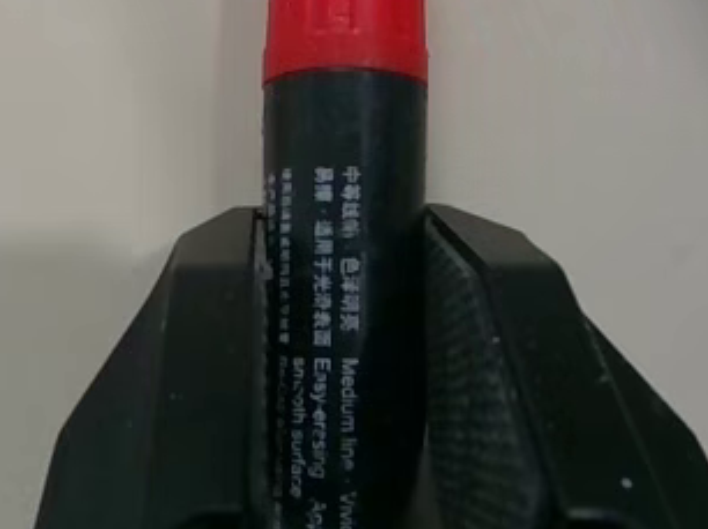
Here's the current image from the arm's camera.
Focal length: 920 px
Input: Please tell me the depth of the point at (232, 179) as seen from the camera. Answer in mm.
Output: 105mm
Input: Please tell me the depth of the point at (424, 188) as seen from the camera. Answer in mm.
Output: 96mm
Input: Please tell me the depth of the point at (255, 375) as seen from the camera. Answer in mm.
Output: 70mm
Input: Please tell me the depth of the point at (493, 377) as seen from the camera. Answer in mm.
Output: 71mm
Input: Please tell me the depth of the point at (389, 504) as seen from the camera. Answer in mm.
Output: 91mm
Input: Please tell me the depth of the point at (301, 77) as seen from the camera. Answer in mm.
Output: 93mm
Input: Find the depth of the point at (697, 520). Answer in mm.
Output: 65mm
